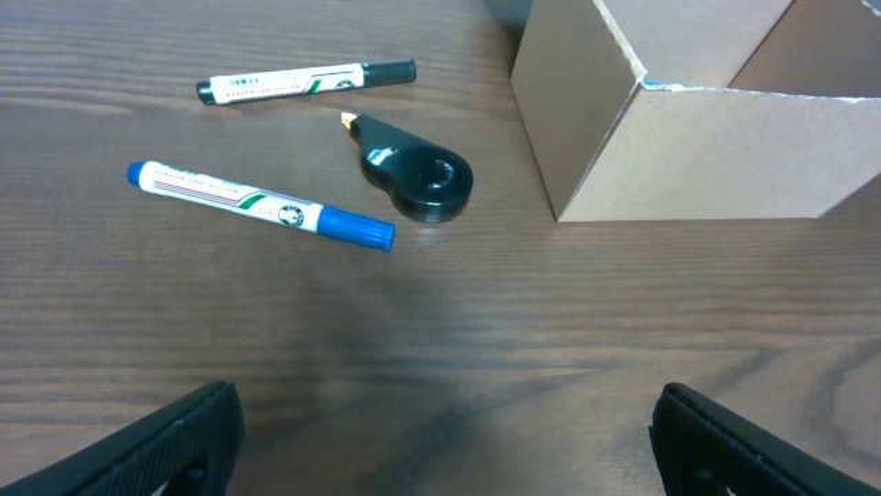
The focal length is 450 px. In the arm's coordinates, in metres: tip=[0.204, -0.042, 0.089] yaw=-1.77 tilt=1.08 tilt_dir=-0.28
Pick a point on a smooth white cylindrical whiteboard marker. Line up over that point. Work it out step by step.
Smooth white cylindrical whiteboard marker: pixel (225, 90)
Spot straight below the gripper: (400, 480)
Error right in the picture ≈ -0.121 m
Error up in the picture ≈ 0.205 m
Picture right, in the arm's axes = (cos(yaw), sin(yaw)) = (cos(-1.77), sin(-1.77)) = (-0.198, -0.980)
Picture up, in the arm's axes = (-sin(yaw), cos(yaw)) = (0.980, -0.198)
Move = error right × picture right + error up × picture up = -0.121 × (-0.198, -0.980) + 0.205 × (0.980, -0.198) = (0.225, 0.078) m
Goal = tip + move = (0.204, -0.042) + (0.225, 0.078) = (0.429, 0.036) m
Distance to move = √(0.225² + 0.078²) = 0.238 m
Lined up before the move (within 0.02 m)? 0.238 ≥ 0.02, so no
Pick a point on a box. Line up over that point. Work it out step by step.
Box: pixel (726, 131)
Spot straight below the gripper: (400, 480)
Error right in the picture ≈ 0.140 m
Error up in the picture ≈ 0.142 m
Picture right, in the arm's axes = (cos(yaw), sin(yaw)) = (cos(-1.77), sin(-1.77)) = (-0.198, -0.980)
Picture up, in the arm's axes = (-sin(yaw), cos(yaw)) = (0.980, -0.198)
Move = error right × picture right + error up × picture up = 0.140 × (-0.198, -0.980) + 0.142 × (0.980, -0.198) = (0.111, -0.165) m
Goal = tip + move = (0.204, -0.042) + (0.111, -0.165) = (0.315, -0.207) m
Distance to move = √(0.111² + (-0.165)²) = 0.199 m
Lined up before the move (within 0.02 m)? 0.199 ≥ 0.02, so no
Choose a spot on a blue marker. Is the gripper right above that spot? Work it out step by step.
Blue marker: pixel (245, 200)
Spot straight below the gripper: (400, 480)
Error right in the picture ≈ -0.088 m
Error up in the picture ≈ 0.123 m
Picture right, in the arm's axes = (cos(yaw), sin(yaw)) = (cos(-1.77), sin(-1.77)) = (-0.198, -0.980)
Picture up, in the arm's axes = (-sin(yaw), cos(yaw)) = (0.980, -0.198)
Move = error right × picture right + error up × picture up = -0.088 × (-0.198, -0.980) + 0.123 × (0.980, -0.198) = (0.138, 0.062) m
Goal = tip + move = (0.204, -0.042) + (0.138, 0.062) = (0.342, 0.020) m
Distance to move = √(0.138² + 0.062²) = 0.151 m
Lined up (within 0.02 m)? 0.151 ≥ 0.02, so no
